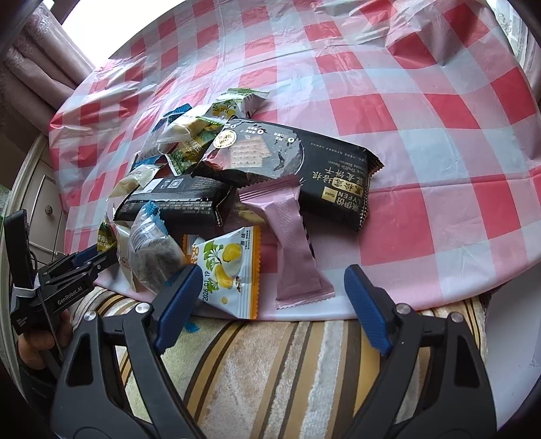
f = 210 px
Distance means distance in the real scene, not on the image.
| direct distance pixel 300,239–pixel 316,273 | 0.02 metres |
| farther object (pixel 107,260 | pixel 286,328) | Pixel 107,260 |
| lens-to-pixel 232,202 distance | 0.16 metres |
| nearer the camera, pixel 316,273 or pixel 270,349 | Pixel 270,349 |
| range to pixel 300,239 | 0.12 metres |
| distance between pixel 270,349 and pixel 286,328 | 0.02 metres |
